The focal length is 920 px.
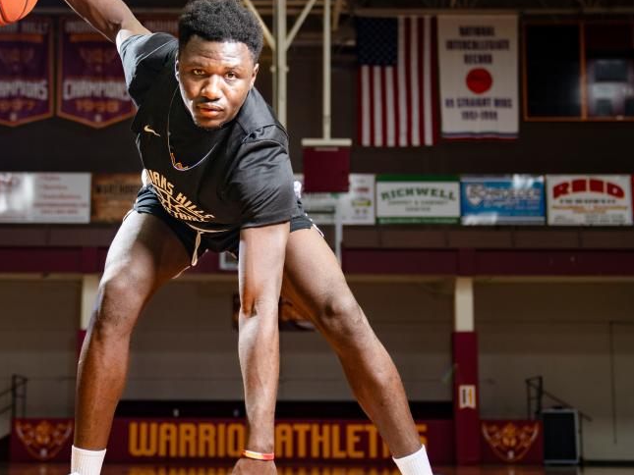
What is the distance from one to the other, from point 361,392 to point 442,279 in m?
14.1

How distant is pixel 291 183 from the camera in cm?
278

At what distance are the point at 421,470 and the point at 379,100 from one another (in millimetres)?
13939

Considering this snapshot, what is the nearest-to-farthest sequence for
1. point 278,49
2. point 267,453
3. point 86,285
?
point 267,453
point 278,49
point 86,285

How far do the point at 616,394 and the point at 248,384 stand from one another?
1737cm

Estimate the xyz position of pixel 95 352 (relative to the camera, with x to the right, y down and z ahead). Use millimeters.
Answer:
(-705, 368, 2905)

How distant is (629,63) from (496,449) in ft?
24.0

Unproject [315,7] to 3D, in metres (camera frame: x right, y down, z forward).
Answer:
(-0.04, -4.40, 17.64)

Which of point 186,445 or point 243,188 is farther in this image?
point 186,445

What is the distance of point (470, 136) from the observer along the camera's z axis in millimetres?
16819

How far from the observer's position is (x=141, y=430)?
1486 centimetres

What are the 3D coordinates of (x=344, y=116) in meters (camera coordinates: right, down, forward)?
(0.58, -2.57, 19.50)

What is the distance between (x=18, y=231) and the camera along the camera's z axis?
15.6 meters

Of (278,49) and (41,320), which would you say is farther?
(41,320)

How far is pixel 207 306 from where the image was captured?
60.5 feet

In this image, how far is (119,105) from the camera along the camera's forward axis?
16.9 m

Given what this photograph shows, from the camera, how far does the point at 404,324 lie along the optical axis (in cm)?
1856

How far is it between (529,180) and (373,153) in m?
4.26

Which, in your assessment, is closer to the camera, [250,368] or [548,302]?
[250,368]

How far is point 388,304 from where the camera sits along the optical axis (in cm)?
1862

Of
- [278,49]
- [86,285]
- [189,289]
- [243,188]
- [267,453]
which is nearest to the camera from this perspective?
[267,453]

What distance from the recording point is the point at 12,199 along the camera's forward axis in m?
15.6

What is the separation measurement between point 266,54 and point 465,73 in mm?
3845
